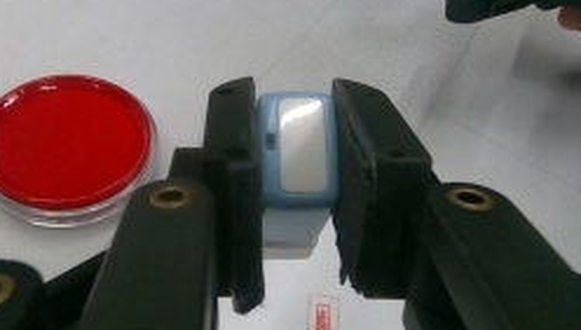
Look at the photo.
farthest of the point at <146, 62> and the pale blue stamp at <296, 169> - The point at <146, 62>
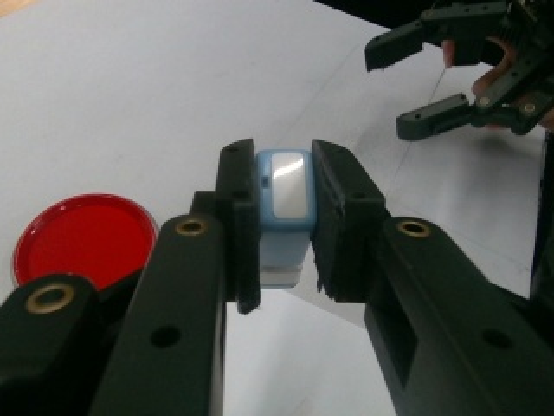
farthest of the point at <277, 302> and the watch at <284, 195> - The point at <277, 302>
